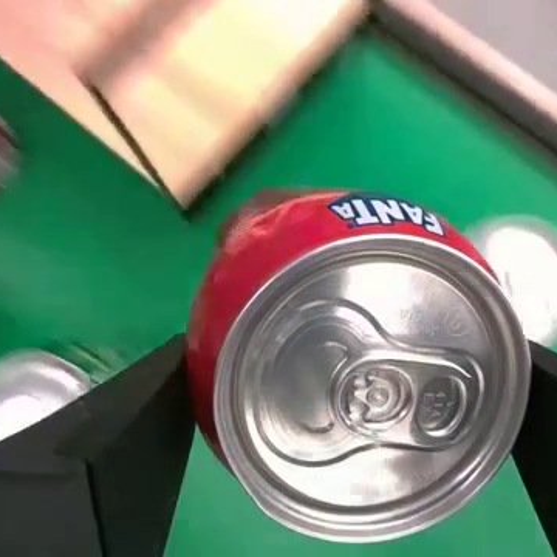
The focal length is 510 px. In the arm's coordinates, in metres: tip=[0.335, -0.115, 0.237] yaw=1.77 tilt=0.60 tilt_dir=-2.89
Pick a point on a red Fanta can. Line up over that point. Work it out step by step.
Red Fanta can: pixel (351, 358)
Going straight down, the gripper lands at: (359, 360)
Gap right in the picture ≈ -0.003 m
Gap up in the picture ≈ -0.001 m
Picture right, in the arm's axes = (cos(yaw), sin(yaw)) = (cos(1.77), sin(1.77)) = (-0.198, 0.980)
Picture up, in the arm's axes = (-sin(yaw), cos(yaw)) = (-0.980, -0.198)
Move = gap right × picture right + gap up × picture up = -0.003 × (-0.198, 0.980) + (-0.001) × (-0.980, -0.198) = (0.002, -0.003) m
New position = tip + move = (0.335, -0.115) + (0.002, -0.003) = (0.337, -0.118) m
Length of the move = √(0.002² + (-0.003)²) = 0.004 m
Lined up before moving (within 0.02 m)? 0.004 < 0.02, so yes
